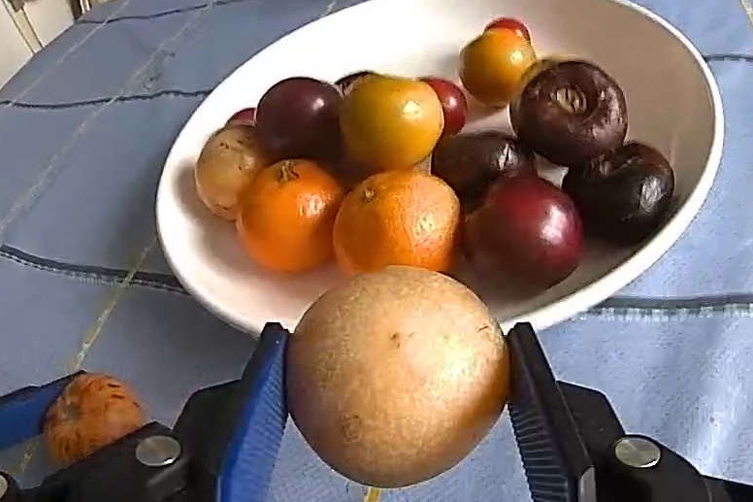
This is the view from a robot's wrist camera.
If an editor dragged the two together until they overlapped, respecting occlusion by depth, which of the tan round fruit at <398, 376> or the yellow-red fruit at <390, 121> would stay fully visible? the tan round fruit
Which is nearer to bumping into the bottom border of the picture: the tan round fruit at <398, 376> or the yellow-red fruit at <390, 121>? the tan round fruit
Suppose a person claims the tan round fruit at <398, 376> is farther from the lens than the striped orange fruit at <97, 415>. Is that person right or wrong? wrong
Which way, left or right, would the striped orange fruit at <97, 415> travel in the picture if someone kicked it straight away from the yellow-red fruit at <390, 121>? left
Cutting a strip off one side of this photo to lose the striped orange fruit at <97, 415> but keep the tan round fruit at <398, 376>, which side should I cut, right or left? left
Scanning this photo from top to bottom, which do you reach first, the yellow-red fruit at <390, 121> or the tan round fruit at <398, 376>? the yellow-red fruit
